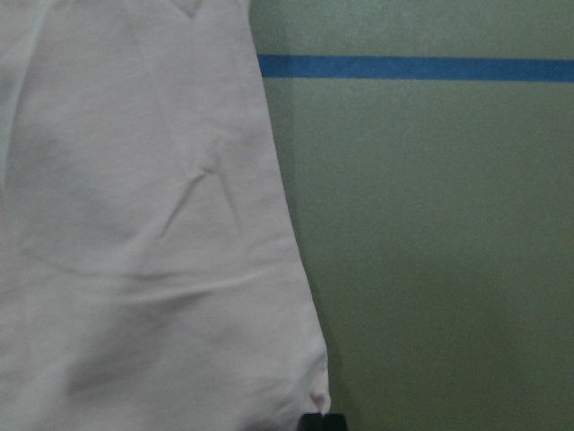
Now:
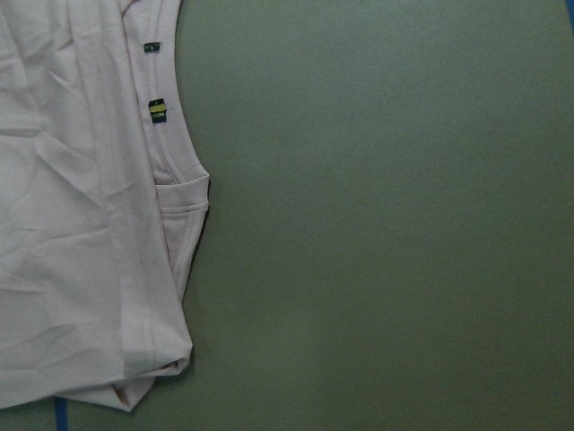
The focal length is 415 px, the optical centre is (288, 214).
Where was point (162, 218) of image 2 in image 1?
out of view
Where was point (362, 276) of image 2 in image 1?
out of view
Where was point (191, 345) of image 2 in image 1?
out of view
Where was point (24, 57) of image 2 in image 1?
out of view
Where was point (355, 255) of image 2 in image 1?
out of view
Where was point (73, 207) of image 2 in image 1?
out of view
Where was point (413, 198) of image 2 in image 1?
out of view
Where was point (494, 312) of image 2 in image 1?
out of view
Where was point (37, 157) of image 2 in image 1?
out of view
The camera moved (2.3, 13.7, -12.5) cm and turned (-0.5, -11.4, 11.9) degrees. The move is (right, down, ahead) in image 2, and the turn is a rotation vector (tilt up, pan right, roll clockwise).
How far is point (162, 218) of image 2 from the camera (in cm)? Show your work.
Match in image 1: out of view, so can't triangulate
Depth ≈ 29.6 cm
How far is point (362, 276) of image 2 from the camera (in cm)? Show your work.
Match in image 1: out of view, so can't triangulate
Depth ≈ 26.7 cm
